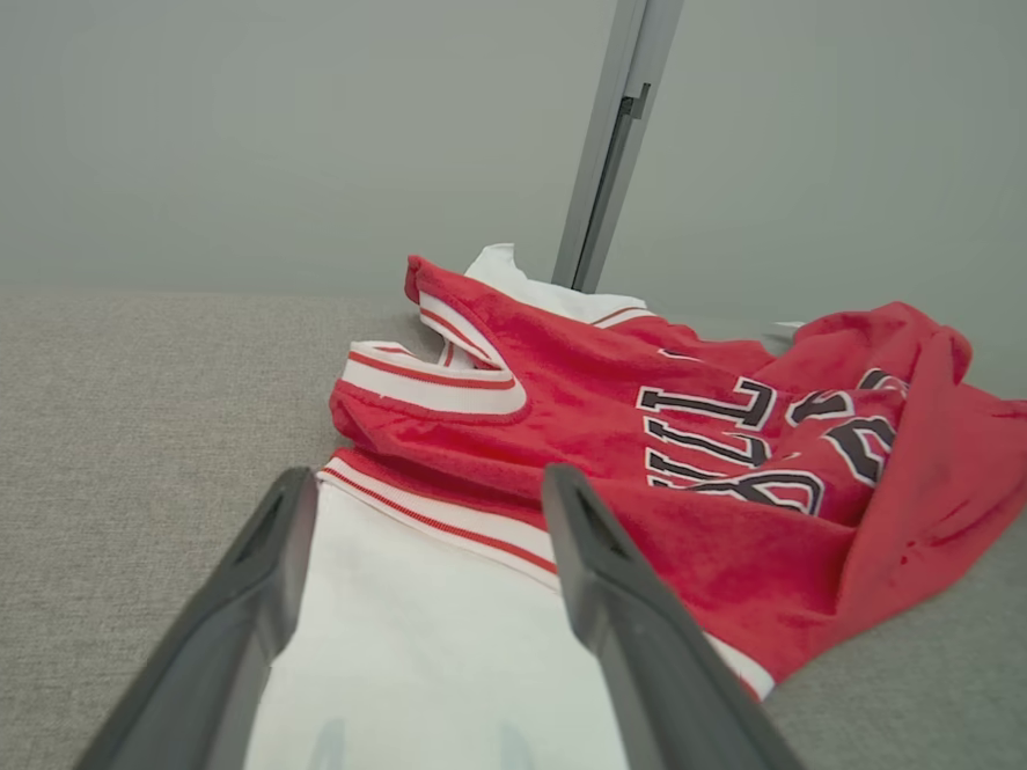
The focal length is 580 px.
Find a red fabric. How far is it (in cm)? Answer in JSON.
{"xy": [785, 577], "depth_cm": 19.0}
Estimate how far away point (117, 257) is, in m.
0.622
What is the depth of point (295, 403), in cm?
26.7
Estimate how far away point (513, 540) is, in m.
0.194
